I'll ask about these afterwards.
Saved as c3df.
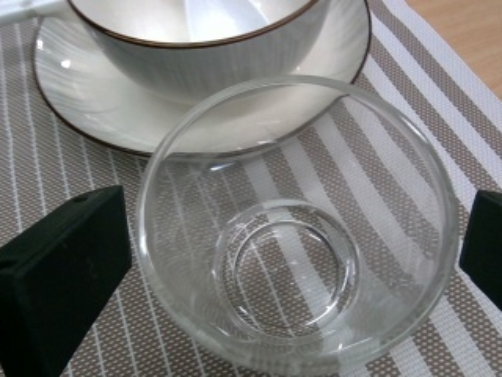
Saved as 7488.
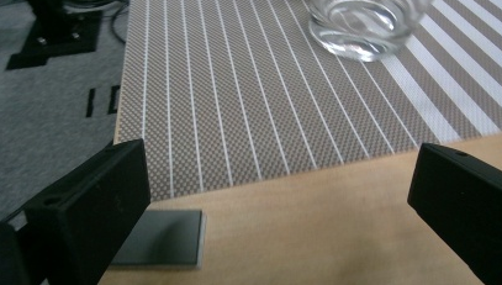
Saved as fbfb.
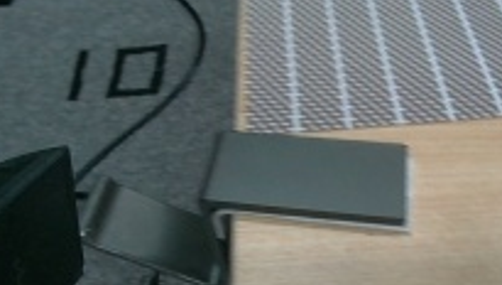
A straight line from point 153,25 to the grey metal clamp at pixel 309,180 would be 113.9 centimetres long.
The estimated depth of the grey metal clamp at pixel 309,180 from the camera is 11.8 centimetres.
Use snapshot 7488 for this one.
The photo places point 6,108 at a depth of 98.9 centimetres.
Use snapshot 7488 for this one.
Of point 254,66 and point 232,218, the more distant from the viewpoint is point 254,66.
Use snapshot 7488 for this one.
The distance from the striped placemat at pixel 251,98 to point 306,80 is 3.4 centimetres.
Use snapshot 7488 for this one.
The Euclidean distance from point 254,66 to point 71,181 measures 12.1 centimetres.
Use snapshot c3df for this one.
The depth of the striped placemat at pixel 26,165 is 19.1 centimetres.
